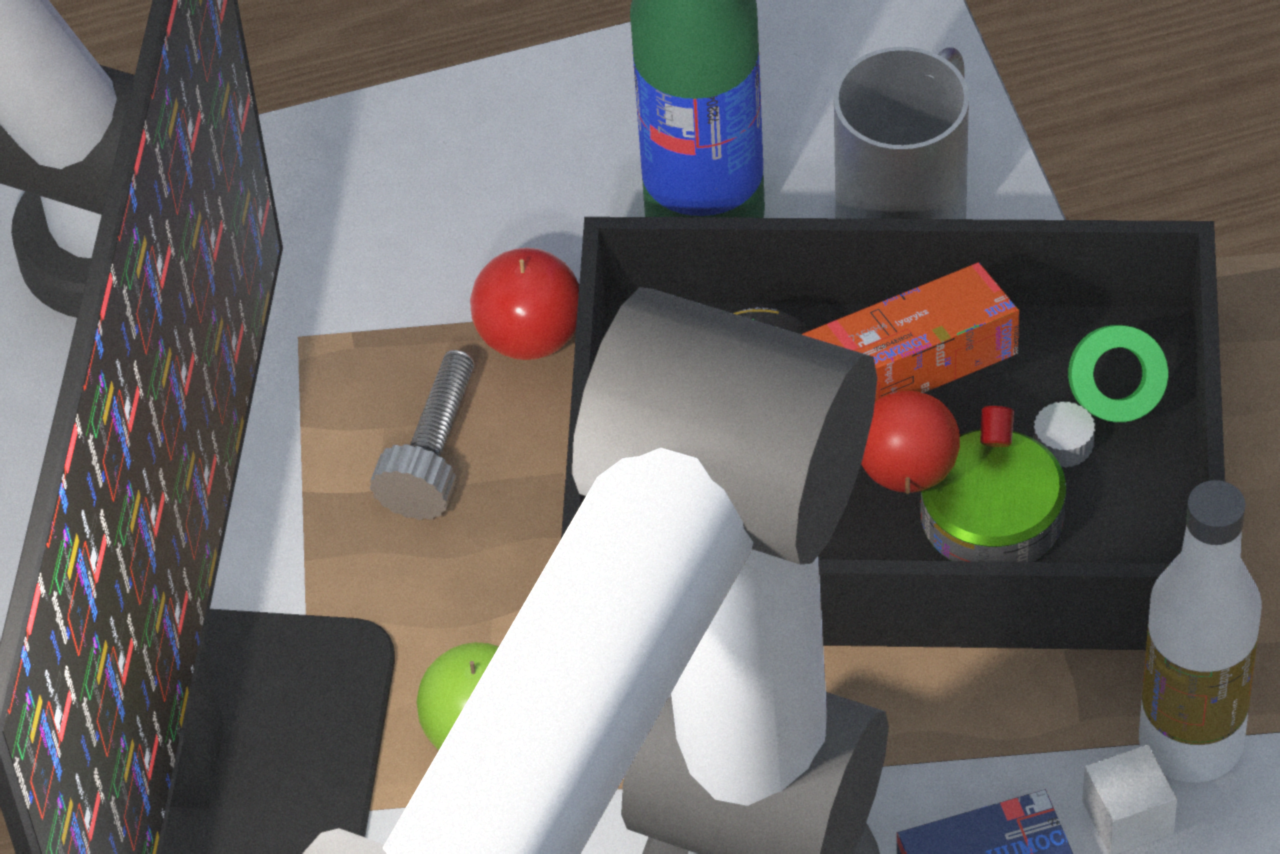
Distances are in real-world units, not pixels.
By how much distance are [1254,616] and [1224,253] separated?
1554mm

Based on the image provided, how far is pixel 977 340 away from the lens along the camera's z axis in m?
2.47

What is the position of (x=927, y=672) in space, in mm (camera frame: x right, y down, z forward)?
(166, 142, 2436)

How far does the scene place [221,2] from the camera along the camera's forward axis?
7.380 ft

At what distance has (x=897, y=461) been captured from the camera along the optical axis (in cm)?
242.9

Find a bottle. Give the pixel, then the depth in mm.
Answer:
[1202,644], 2272 mm

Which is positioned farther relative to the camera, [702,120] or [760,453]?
[702,120]

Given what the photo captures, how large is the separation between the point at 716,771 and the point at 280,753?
34.7cm

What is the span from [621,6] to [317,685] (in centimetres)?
167.3

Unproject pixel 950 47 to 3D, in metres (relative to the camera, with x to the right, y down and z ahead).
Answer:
(0.192, -0.234, 2.597)

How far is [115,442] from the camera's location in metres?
2.06

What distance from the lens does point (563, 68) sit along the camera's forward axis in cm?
272.7

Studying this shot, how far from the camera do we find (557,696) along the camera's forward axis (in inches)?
74.35

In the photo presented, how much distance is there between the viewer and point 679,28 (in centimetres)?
247.1

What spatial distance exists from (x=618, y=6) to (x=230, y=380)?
1731mm

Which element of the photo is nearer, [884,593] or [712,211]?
[884,593]

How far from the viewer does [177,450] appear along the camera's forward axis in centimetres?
220.6

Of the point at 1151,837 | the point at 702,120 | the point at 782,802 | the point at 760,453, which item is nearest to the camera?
the point at 760,453

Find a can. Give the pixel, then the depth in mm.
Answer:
(996, 502), 2459 mm
